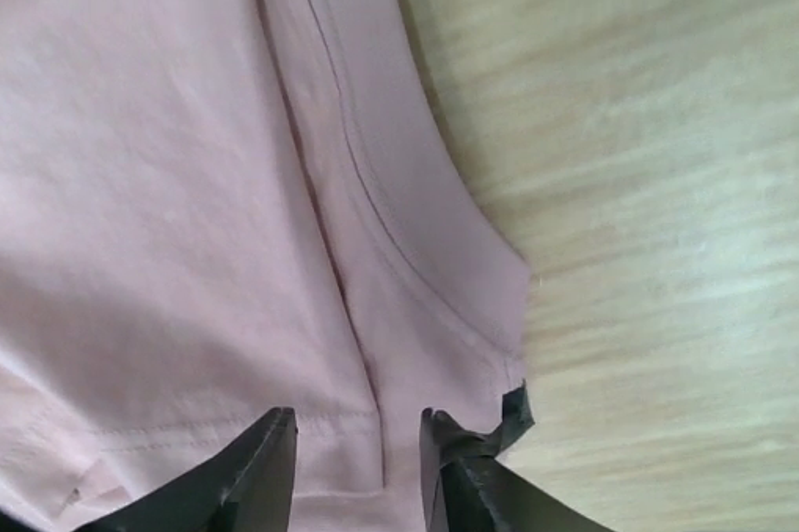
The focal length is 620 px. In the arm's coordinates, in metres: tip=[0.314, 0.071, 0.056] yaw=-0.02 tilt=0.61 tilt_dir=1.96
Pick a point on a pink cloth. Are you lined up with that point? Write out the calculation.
Pink cloth: at (167, 206)
Where the gripper would land if it went straight down: (393, 370)
Gap right in the image: about -0.070 m
Gap up in the image: about 0.047 m
Image right, in the arm's axes = (cos(yaw), sin(yaw)) = (cos(-0.02), sin(-0.02)) = (1.000, -0.020)
Image up, in the arm's axes = (-sin(yaw), cos(yaw)) = (0.020, 1.000)
Move = gap right * image right + gap up * image up = -0.070 * (1.000, -0.020) + 0.047 * (0.020, 1.000) = (-0.069, 0.048) m
Target = tip + move = (0.314, 0.071) + (-0.069, 0.048) = (0.245, 0.119) m
Distance to move = sqrt((-0.069)^2 + 0.048^2) = 0.084 m
Lined up (within 0.02 m)? 0.084 >= 0.02, so no
